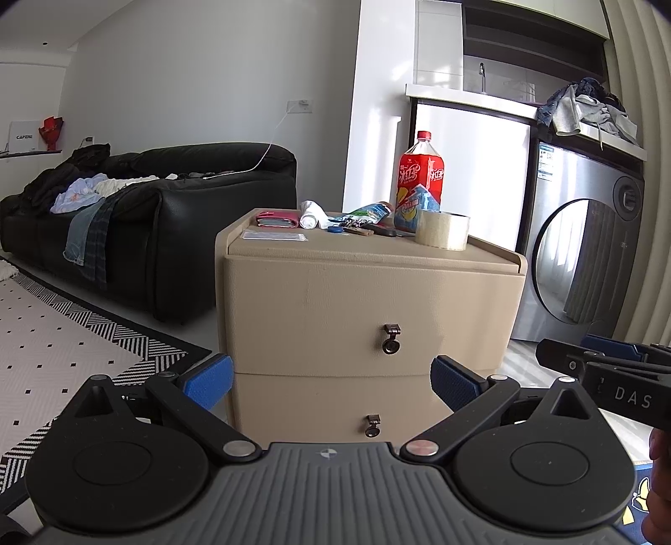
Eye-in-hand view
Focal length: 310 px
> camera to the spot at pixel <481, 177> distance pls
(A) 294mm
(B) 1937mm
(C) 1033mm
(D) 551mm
(C) 1033mm
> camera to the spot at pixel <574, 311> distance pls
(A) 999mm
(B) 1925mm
(A) 999mm
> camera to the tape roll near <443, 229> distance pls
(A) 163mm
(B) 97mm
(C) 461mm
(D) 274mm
(C) 461mm
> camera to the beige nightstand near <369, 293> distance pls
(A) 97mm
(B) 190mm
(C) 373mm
(C) 373mm
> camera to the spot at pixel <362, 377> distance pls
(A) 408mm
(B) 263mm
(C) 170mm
(A) 408mm
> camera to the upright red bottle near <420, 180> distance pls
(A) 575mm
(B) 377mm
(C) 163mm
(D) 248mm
(A) 575mm
